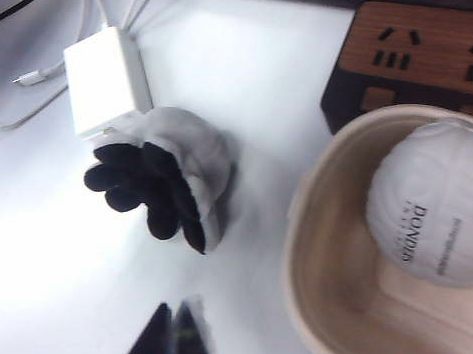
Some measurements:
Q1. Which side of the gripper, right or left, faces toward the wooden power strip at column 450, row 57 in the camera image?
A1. Right.

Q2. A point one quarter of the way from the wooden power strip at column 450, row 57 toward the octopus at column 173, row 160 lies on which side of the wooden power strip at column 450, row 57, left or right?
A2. Left.

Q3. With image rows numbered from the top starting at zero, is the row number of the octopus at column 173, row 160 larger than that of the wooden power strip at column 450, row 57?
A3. Yes.

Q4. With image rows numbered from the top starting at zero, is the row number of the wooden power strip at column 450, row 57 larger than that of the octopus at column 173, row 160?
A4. No.

